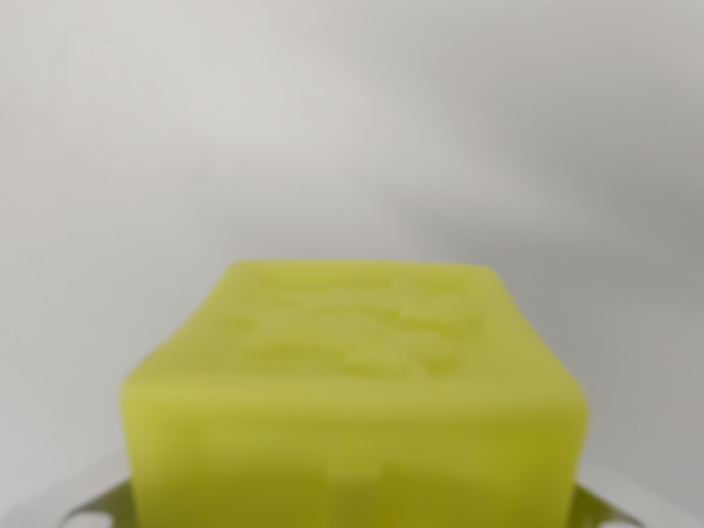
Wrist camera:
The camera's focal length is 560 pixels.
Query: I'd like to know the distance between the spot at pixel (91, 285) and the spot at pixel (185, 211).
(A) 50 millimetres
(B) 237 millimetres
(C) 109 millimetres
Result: (A) 50 millimetres
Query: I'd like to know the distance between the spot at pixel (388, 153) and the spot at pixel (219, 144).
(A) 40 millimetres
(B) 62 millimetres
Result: (B) 62 millimetres
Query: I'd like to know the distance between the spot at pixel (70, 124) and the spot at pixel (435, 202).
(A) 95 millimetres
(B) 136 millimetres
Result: (B) 136 millimetres
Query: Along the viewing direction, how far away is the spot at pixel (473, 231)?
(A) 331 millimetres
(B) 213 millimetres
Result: (B) 213 millimetres
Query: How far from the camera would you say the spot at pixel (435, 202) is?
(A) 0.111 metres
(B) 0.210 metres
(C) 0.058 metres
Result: (B) 0.210 metres
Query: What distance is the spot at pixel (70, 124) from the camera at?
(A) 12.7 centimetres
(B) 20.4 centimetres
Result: (B) 20.4 centimetres
